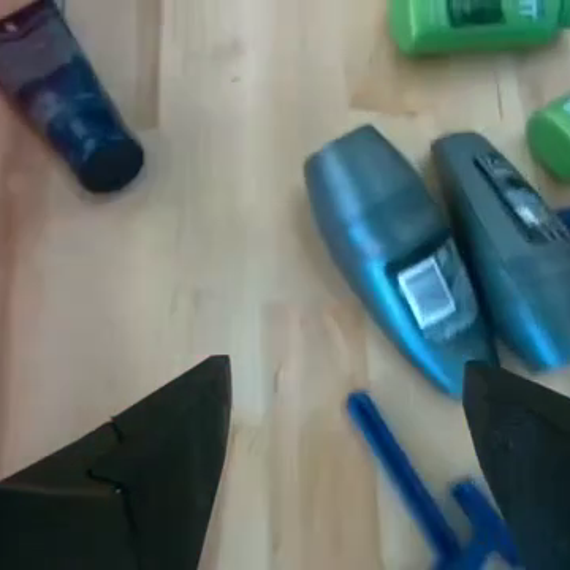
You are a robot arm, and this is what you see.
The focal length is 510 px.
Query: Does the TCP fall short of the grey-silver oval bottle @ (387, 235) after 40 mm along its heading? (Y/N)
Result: Y
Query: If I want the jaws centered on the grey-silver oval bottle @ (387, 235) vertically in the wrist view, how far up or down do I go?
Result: up by 8 mm
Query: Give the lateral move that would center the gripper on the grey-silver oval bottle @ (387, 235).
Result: right by 22 mm
